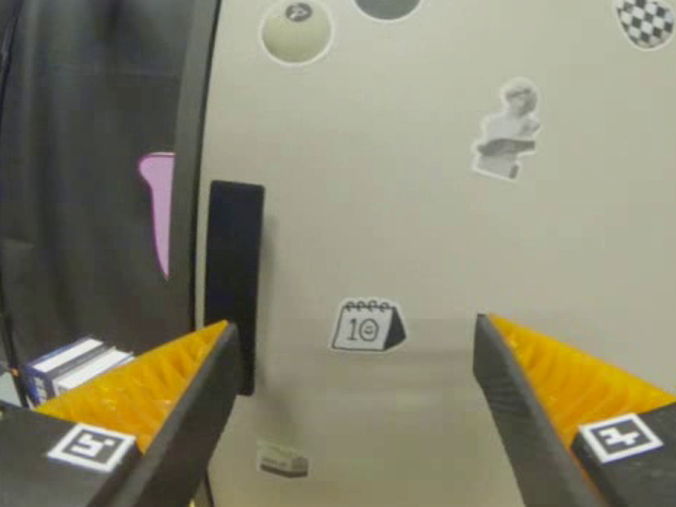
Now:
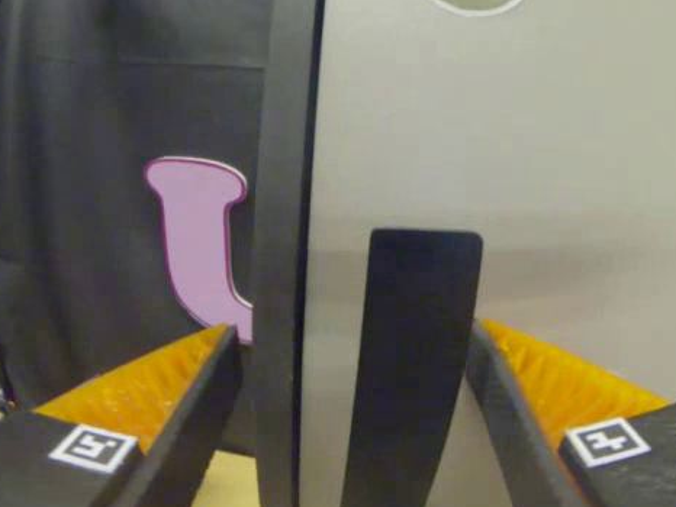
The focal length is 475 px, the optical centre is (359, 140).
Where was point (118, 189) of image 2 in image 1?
[116, 180]
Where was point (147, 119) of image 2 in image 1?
[141, 121]
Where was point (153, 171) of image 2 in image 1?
[144, 164]
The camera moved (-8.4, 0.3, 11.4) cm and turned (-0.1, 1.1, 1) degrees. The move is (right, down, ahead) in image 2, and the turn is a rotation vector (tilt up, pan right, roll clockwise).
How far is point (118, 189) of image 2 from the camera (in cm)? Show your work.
Same point in image 1: (116, 180)
Lens distortion: too large to triangulate
Depth ≈ 56.0 cm
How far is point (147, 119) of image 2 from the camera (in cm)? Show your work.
Same point in image 1: (141, 121)
Lens distortion: too large to triangulate
Depth ≈ 56.4 cm
